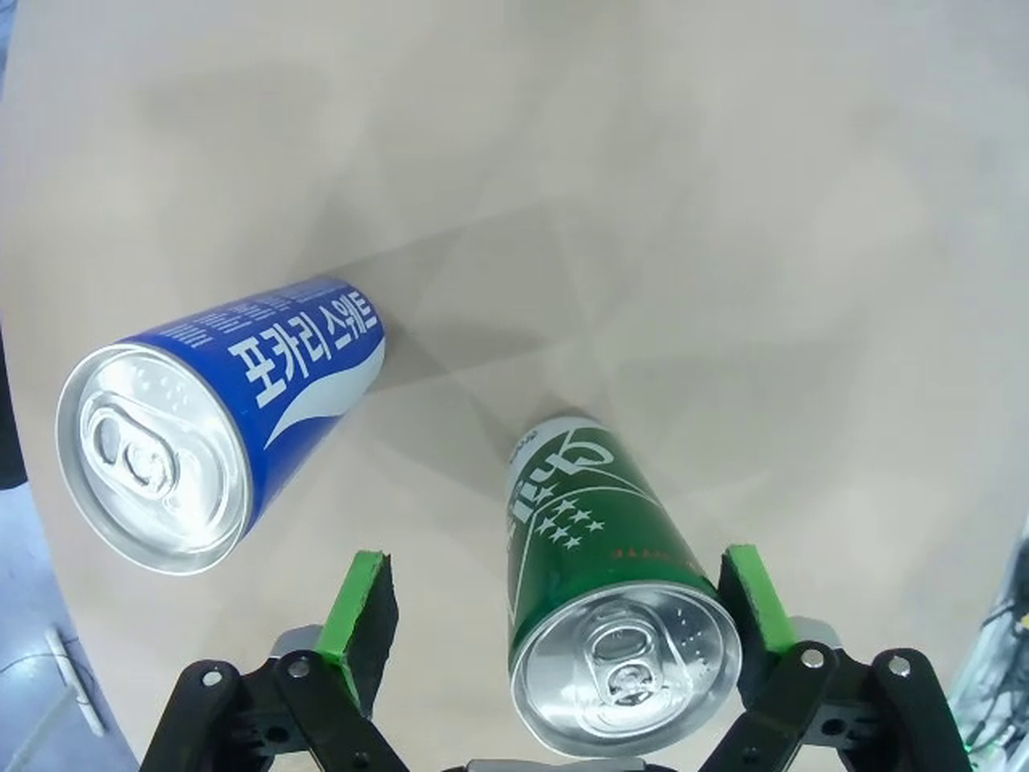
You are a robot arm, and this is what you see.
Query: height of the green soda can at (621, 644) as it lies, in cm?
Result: 12.9 centimetres
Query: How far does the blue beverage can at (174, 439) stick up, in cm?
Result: 12.8 centimetres
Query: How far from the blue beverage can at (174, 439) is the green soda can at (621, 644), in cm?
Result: 10.3 centimetres
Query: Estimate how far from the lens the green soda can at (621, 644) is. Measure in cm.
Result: 11.6 centimetres
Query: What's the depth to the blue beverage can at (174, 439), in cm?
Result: 10.6 centimetres
